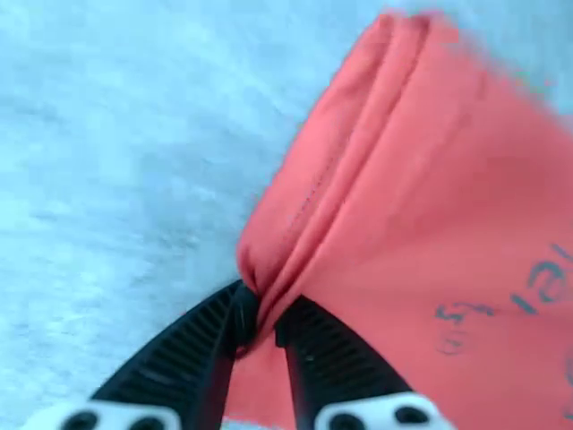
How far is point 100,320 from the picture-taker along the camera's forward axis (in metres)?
0.155

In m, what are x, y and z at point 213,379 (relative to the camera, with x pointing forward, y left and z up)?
(0.089, 0.014, -0.037)

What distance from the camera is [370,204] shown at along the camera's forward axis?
0.120 m

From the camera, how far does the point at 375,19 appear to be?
0.340ft

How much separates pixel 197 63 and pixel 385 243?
0.249 ft

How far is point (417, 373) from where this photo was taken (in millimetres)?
151

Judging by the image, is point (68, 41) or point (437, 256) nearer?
point (68, 41)

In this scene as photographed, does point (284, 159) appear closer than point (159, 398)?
No

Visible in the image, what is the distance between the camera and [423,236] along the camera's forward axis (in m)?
0.126

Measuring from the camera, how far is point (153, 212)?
0.132 metres

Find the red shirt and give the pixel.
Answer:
(430,206)

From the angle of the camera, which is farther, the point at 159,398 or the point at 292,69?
the point at 292,69

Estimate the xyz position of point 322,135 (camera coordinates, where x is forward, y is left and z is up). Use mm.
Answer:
(114, -13, 21)

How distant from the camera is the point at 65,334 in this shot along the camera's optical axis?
0.159m

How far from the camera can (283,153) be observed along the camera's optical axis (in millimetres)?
120

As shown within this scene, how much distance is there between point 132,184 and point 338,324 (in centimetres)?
7.4

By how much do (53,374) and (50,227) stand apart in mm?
75
